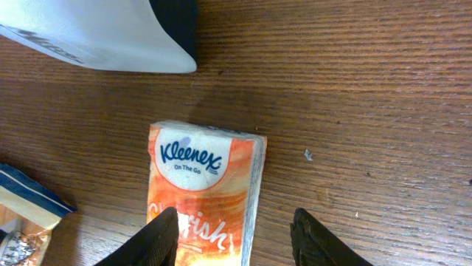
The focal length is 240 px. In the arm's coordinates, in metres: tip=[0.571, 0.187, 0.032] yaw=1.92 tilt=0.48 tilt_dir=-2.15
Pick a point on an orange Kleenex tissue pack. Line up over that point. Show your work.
Orange Kleenex tissue pack: pixel (207, 158)
Spot straight below the gripper: (236, 216)
Error right in the picture ≈ -0.011 m
Error up in the picture ≈ 0.024 m
Picture right, in the arm's axes = (cos(yaw), sin(yaw)) = (cos(1.92), sin(1.92)) = (-0.342, 0.940)
Picture up, in the arm's axes = (-sin(yaw), cos(yaw)) = (-0.940, -0.342)
Move = error right · picture right + error up · picture up = -0.011 · (-0.342, 0.940) + 0.024 · (-0.940, -0.342) = (-0.019, -0.019) m
Goal = tip + move = (0.571, 0.187) + (-0.019, -0.019) = (0.552, 0.168) m
Distance to move = √((-0.019)² + (-0.019)²) = 0.027 m
Lined up before moving (within 0.02 m)? 0.027 ≥ 0.02, so no
